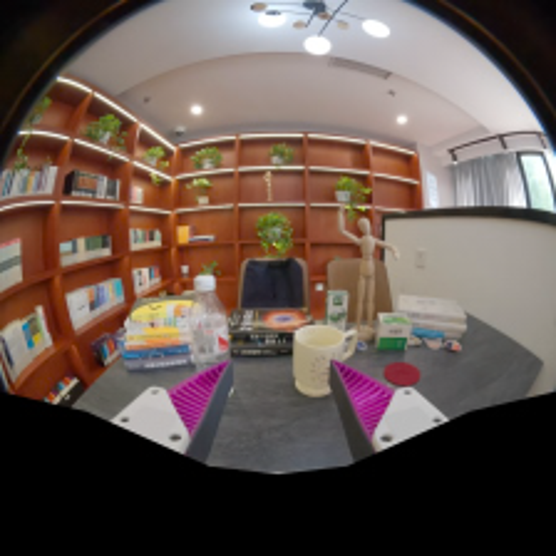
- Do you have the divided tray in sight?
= No
- Looking at this photo, is pixel (410, 304) or pixel (192, 112) farther from where the picture was taken?
= pixel (192, 112)
- Locate a chair with one point. Not visible? Then just say "not visible".
= (271, 284)
